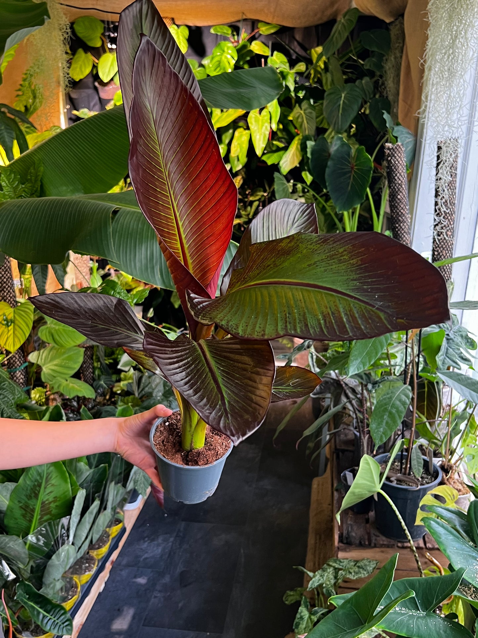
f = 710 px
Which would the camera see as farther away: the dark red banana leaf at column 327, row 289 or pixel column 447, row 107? Pixel column 447, row 107.
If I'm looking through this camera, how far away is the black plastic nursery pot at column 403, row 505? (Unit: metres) Approx. 2.02 metres.
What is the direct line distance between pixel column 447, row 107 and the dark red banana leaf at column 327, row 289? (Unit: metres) Approx. 1.78 metres.
